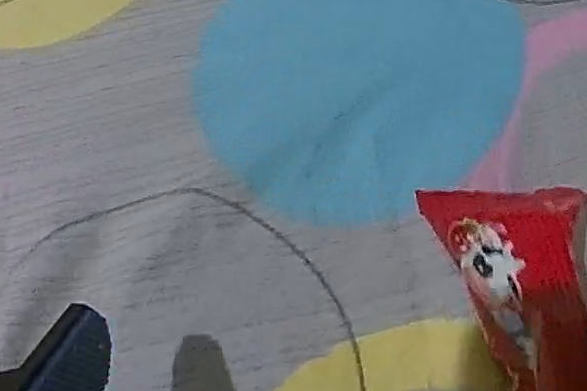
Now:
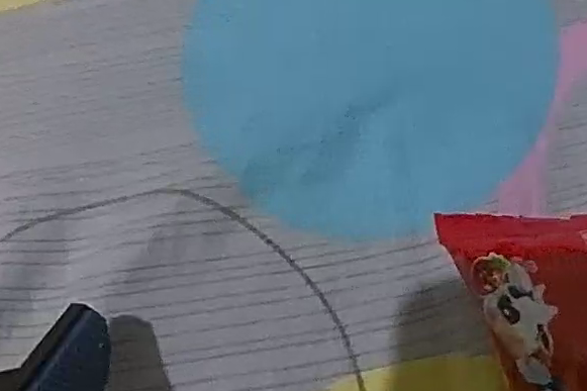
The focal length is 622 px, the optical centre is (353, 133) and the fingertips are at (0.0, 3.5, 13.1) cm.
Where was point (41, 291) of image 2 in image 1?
[78, 281]
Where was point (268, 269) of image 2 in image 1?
[271, 252]
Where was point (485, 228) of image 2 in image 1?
[460, 202]
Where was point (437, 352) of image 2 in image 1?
[422, 316]
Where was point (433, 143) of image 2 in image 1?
[413, 137]
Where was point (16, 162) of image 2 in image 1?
[53, 174]
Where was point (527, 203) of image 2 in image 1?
[497, 181]
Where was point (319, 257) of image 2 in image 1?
[315, 241]
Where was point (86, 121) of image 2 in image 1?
[112, 136]
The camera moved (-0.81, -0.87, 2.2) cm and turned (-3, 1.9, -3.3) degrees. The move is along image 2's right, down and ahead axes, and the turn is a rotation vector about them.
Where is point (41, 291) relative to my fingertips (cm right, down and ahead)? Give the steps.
In image 1: (78, 281)
Lens distortion: too large to triangulate
Estimated depth ~ 11.9 cm
Right of the camera ~ -6.7 cm
Down from the camera ~ 3.4 cm
Offset = (right, down, depth) - fingertips = (-6.7, 3.4, 11.9) - (0.0, 3.5, 13.1) = (-6.7, -0.1, -1.2) cm
Between the fingers? no
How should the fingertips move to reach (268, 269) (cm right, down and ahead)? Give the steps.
In image 1: (271, 252)
Lens distortion: small
With the camera's turn undone = (271, 252) rotated by (3, -1.9, 3.3) degrees = (245, 214)
Parallax in y = 214 - 269 = -55 px
Pixels from centre = 214 - 133 = 81 px
Depth = (focal length * move down - pixels from centre * move ahead) / parallax = (622 * (-0.87) - 81 * 2.2) / (-55) = (-541.14 - 178.2) / (-55) = -719.34 / (-55) = 13.1 cm
Right of the camera = (x - centre x) * depth / focal length = (268 - 353) * 13.1 / 622 = -1.8 cm
Down from the camera = (y - centre y) * depth / focal length = (269 - 133) * 13.1 / 622 = 2.9 cm
Offset = (right, down, depth) - fingertips = (-1.8, 2.9, 13.1) - (0.0, 3.5, 13.1) = (-1.8, -0.6, 0.0) cm
Between the fingers? yes
